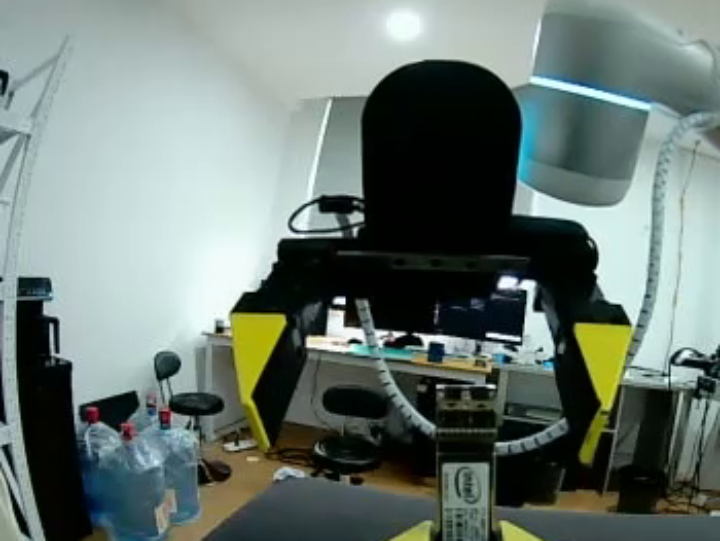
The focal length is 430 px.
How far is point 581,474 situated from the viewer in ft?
7.142

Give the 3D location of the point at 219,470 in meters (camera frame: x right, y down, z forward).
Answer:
(-0.821, 1.021, 2.104)

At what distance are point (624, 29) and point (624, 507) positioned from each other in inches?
93.39

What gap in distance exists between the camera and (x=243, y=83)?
2797mm

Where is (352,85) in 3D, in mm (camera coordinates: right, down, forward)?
(-120, -1407, 3089)

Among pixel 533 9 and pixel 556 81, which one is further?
pixel 533 9

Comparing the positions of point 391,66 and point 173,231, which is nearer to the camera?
point 173,231

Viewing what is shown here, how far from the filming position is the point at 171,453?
5.137ft

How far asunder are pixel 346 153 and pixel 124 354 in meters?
2.106

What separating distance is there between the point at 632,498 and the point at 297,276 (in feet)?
7.848

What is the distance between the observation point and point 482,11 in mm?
1958

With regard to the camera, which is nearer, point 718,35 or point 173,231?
point 718,35

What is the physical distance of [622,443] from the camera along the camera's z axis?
219.5 cm

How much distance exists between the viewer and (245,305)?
0.140 m

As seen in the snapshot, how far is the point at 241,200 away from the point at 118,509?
2.148 m

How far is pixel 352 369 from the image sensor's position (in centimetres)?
302.7

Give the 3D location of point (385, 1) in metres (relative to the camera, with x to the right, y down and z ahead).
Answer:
(0.038, -1.466, 2.017)

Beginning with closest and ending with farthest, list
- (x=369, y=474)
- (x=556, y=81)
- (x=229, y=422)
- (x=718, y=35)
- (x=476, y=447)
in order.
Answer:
(x=476, y=447) → (x=556, y=81) → (x=718, y=35) → (x=369, y=474) → (x=229, y=422)

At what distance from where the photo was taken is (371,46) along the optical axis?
2.500 m

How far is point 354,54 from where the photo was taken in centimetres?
262.7

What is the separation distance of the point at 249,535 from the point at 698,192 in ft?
11.062

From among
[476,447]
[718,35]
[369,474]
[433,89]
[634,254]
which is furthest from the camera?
[634,254]

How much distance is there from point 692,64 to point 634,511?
2.342m
